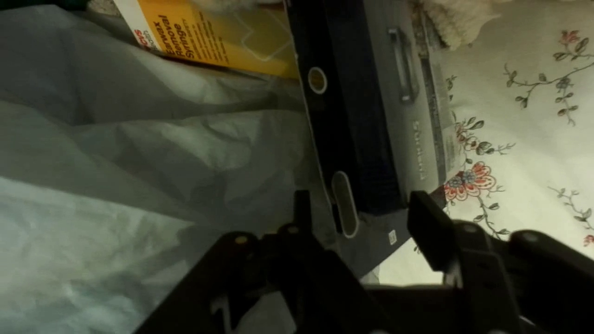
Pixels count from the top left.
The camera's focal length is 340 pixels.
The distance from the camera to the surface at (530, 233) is 11.8 centimeters.
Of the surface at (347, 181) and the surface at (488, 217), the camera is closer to the surface at (347, 181).
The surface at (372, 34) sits 16.3 centimeters from the camera.
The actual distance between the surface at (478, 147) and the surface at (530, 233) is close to 12.8 centimeters.
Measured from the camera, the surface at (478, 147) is 23.4 centimeters away.
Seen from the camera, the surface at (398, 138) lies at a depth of 17.7 centimeters.
